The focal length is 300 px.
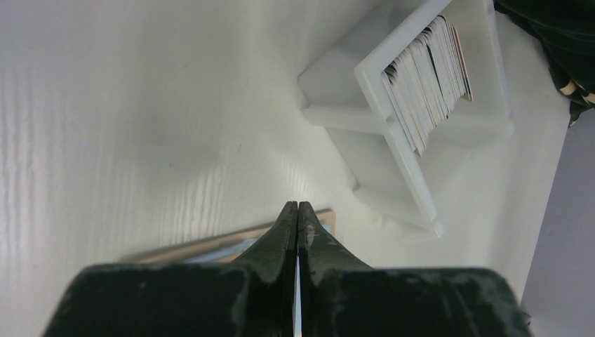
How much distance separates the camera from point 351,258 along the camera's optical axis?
3.17 inches

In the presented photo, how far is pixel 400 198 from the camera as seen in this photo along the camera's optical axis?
8.35 inches

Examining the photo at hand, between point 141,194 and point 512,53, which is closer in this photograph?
point 141,194

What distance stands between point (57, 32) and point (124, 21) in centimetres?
2.9

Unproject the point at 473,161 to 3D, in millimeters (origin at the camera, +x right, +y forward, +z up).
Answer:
(214, 377, 10)

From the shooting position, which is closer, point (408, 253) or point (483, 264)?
point (408, 253)

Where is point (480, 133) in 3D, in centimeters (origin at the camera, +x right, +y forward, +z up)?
(15.4, 26.1, 3.1)

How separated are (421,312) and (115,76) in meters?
0.174

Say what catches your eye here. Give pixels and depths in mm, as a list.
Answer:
- card holder (345, 91): 178 mm

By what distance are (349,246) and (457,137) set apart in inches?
5.64

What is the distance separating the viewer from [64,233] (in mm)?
154

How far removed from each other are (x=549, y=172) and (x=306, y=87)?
1.830 ft

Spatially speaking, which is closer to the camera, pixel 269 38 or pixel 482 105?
pixel 269 38

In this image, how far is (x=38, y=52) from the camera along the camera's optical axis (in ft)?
0.445

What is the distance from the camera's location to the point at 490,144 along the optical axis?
0.257m

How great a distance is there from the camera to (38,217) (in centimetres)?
14.7

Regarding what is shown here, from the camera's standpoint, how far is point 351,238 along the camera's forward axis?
27.8cm

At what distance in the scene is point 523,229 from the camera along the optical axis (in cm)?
52.6
